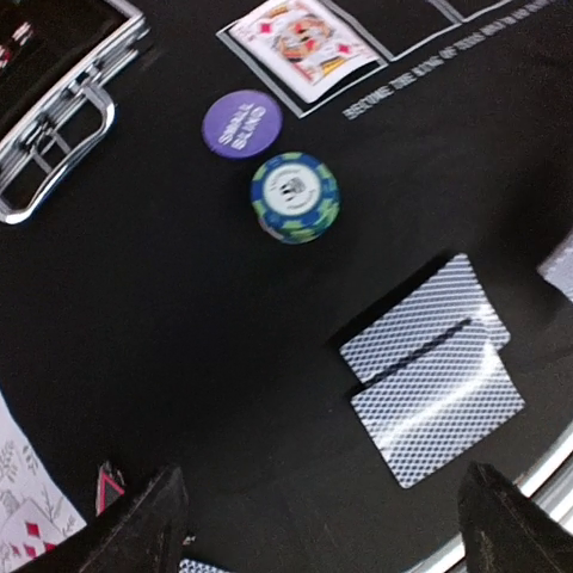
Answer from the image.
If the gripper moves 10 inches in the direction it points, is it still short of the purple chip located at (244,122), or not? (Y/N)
N

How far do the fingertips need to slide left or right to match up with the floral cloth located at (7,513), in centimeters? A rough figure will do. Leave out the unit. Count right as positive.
-22

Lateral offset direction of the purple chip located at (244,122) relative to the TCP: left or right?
left

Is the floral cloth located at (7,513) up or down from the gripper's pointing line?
down

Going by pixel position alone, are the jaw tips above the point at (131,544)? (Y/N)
Y

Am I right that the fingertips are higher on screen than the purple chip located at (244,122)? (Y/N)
N

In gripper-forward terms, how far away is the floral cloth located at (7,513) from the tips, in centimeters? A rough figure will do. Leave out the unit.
4

